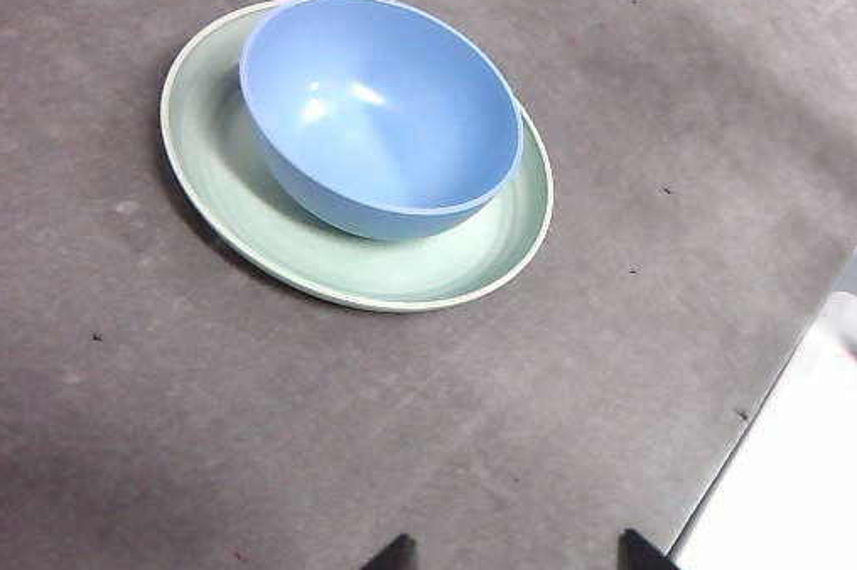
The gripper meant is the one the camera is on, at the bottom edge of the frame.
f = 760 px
What three-part shift, in the hand's frame, reaches the blue bowl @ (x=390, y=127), in centimeters? Roughly is fine. Leave out the unit. Count left and down and forward as positive.
[7, -5, 35]
How much approach distance remains between the fingertips and the green plate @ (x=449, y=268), in centimeters? Roughly is fine. Leave out the unit.
30
What's the left-right separation from the fingertips to the green plate, in centimeters? Roughly is fine. Leave out the unit. Positive means left.
4
